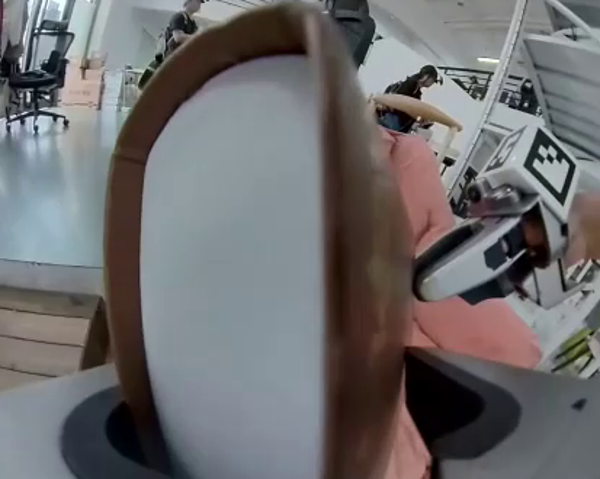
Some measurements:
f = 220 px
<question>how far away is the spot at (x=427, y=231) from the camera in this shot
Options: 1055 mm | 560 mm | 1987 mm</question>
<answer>560 mm</answer>
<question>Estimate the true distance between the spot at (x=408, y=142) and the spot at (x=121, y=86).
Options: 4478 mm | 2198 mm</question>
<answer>4478 mm</answer>
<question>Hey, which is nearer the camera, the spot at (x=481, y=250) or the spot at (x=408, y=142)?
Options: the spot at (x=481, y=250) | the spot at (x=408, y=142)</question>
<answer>the spot at (x=481, y=250)</answer>
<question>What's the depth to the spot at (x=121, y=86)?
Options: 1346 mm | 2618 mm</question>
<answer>2618 mm</answer>
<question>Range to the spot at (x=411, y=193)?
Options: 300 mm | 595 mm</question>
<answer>595 mm</answer>
